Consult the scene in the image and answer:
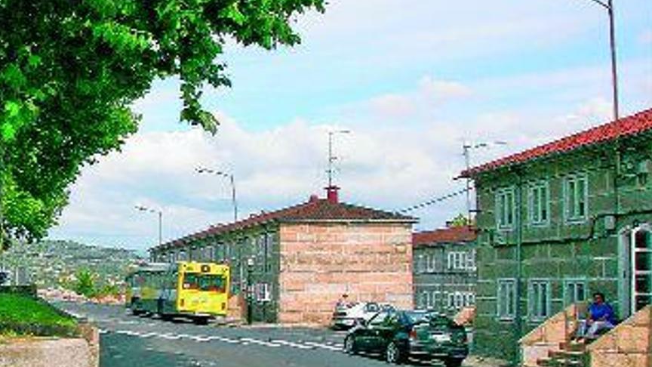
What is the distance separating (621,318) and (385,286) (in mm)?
40495

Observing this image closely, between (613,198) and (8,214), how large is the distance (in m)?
32.1

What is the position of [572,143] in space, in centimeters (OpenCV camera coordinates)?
(683, -112, 3181)

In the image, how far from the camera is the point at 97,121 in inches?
914

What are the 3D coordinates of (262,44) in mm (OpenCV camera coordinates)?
(-788, -1740, 14350)

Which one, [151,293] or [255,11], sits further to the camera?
[151,293]

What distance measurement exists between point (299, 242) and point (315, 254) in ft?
3.97

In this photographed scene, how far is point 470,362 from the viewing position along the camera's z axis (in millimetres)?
34599

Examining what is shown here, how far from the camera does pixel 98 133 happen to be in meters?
27.1

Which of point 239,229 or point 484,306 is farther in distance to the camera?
point 239,229

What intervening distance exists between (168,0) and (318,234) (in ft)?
181

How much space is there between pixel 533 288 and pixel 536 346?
3.97 meters

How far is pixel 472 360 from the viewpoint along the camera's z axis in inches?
1390

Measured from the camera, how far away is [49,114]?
18.7 m

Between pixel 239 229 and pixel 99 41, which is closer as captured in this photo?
pixel 99 41

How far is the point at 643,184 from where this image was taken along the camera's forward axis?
91.5 ft

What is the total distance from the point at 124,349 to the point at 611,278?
53.5 ft

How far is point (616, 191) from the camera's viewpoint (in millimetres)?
29188

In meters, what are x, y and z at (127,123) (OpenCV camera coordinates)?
(-6.47, -1.96, 37.53)

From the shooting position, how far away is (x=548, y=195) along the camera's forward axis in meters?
32.9

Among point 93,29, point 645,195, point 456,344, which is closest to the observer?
point 93,29

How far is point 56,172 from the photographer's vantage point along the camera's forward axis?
30.3 m

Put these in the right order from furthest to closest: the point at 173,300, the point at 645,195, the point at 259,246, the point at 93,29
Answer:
the point at 259,246, the point at 173,300, the point at 645,195, the point at 93,29
